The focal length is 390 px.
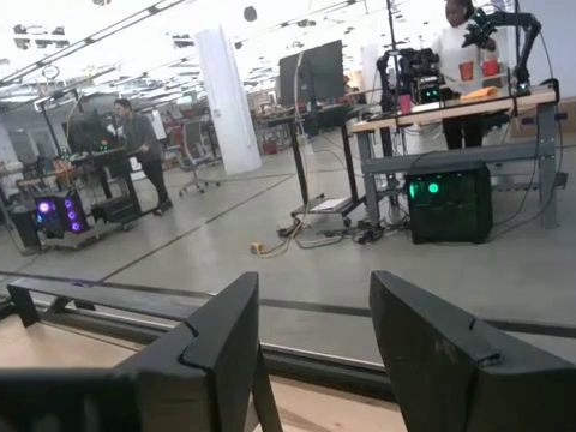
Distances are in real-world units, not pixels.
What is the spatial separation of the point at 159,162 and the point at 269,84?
74.55 inches

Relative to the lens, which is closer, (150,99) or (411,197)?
(411,197)

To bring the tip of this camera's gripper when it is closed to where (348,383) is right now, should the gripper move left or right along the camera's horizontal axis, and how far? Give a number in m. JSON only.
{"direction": "right", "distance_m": 0.047}

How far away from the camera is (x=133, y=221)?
16.084 ft

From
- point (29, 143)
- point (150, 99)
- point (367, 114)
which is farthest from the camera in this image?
point (150, 99)

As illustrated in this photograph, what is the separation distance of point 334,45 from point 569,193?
85.95 inches

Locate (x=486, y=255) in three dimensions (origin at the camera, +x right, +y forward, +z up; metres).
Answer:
(1.200, 2.383, -0.236)

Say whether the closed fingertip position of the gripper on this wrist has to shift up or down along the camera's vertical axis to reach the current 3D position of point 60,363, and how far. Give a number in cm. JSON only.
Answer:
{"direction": "down", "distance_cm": 17.0}

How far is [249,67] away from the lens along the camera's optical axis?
5.474 metres

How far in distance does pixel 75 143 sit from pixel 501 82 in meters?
4.383

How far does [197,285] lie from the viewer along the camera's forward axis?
9.155 ft

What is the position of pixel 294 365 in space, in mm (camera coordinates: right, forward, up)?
(6, 385, -148)

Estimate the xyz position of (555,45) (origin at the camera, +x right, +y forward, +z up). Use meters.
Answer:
(3.334, 4.942, 2.137)

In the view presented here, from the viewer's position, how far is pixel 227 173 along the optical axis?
589.8 cm

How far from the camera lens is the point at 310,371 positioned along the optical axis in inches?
14.77

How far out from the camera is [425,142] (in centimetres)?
317.9

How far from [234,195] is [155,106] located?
167.1 cm

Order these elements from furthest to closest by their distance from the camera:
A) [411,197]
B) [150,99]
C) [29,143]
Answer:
[150,99] > [29,143] > [411,197]

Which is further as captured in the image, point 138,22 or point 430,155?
point 138,22

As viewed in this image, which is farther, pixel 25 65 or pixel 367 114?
pixel 25 65

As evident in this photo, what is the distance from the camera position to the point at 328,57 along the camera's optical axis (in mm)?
3184

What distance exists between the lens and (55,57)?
16.300 ft

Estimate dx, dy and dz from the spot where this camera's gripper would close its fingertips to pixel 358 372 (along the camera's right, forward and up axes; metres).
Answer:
(0.056, 0.248, -0.124)

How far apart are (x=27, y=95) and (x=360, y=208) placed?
14.923 ft

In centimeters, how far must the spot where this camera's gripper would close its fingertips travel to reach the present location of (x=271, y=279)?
258.0

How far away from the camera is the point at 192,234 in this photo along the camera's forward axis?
3965 mm

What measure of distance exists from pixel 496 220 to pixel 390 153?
0.907 metres
